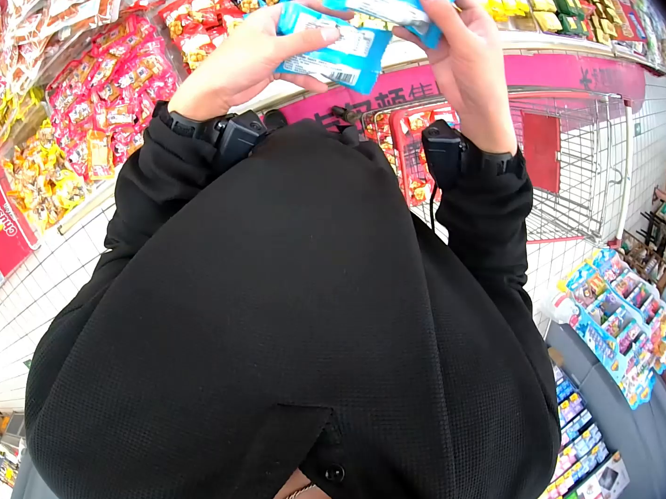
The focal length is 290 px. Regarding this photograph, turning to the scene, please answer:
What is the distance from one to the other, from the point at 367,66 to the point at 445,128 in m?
0.09

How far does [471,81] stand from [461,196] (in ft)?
0.40

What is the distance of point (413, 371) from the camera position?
138 millimetres

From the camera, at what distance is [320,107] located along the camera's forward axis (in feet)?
4.04

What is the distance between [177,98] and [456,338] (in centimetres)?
28.5

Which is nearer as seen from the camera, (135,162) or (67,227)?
(135,162)

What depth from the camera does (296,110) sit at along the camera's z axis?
47.60 inches

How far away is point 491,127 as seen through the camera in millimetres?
198

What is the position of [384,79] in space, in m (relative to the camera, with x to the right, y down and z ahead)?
(0.279, -0.844, 1.237)

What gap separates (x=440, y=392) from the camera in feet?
0.43

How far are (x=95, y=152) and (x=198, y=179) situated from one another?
40.6 centimetres

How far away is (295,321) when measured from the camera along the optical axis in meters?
0.16

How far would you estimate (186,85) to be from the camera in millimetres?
187

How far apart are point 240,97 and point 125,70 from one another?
1.268 feet

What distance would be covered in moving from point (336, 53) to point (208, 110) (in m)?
0.12

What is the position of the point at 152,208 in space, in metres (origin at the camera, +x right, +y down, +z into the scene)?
(-0.169, -0.041, 0.232)

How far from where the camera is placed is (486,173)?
0.23 meters

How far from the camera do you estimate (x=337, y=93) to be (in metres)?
1.21

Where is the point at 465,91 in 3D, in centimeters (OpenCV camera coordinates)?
(10.9, -12.4, 18.5)
